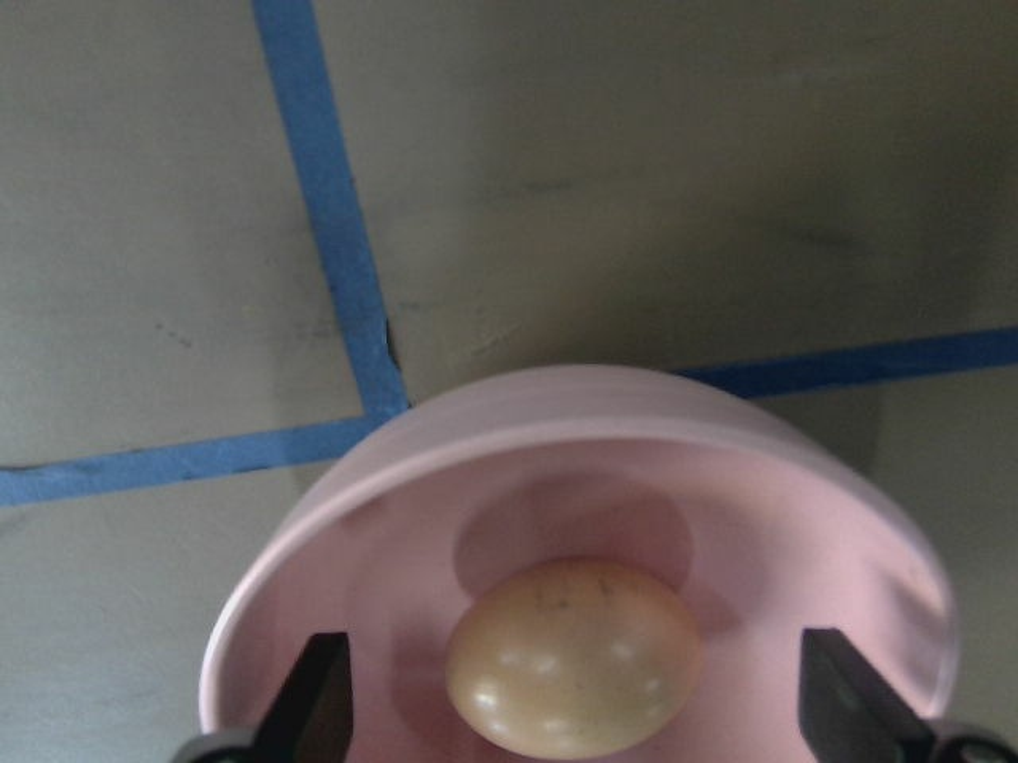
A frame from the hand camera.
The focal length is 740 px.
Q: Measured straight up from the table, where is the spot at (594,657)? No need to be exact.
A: roughly 4 centimetres
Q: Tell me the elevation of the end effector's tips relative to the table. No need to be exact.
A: roughly 3 centimetres
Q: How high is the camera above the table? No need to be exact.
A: roughly 14 centimetres
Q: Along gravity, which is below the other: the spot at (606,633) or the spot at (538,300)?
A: the spot at (538,300)
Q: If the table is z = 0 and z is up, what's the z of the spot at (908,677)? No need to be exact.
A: roughly 5 centimetres
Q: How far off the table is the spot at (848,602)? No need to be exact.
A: roughly 4 centimetres
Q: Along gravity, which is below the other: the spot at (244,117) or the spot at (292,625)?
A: the spot at (244,117)
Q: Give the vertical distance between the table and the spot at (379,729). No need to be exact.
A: roughly 3 centimetres
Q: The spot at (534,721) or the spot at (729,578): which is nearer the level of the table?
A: the spot at (729,578)
